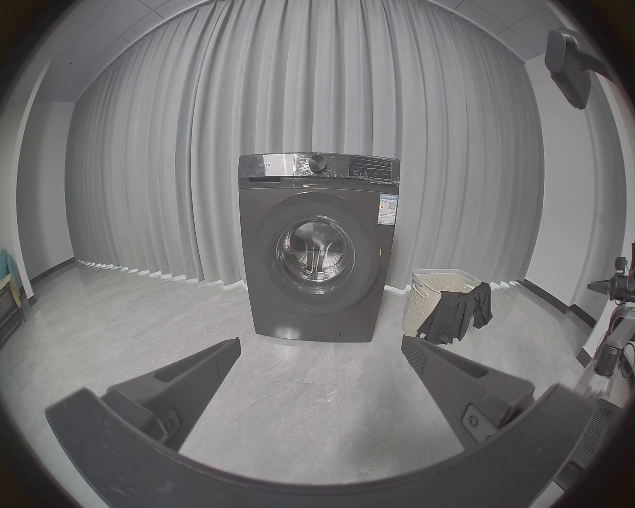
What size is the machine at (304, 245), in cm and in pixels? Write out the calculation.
True size ≈ 58.6 cm
Edges: (242, 242), (391, 251)
Apparent size = √((391 - 242)² + (251 - 242)²) = 149 px
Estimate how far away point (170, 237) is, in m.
1.189
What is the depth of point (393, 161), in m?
0.530
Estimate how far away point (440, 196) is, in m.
1.037
